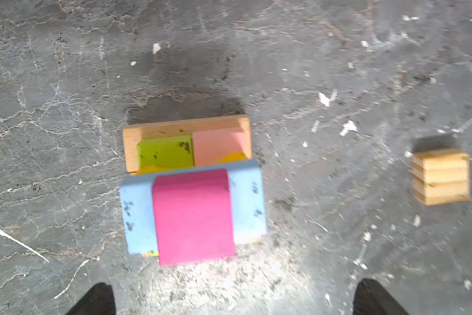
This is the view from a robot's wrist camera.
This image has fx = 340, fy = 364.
Q1. Planning a pinch grasp: is the tan cube at (x=442, y=167) narrower than the 3 in finger gap?
A1. yes

Q2. the tan cube at (x=442, y=167) vs the light blue block at (x=244, y=171), which is further away
A2. The tan cube is farther.

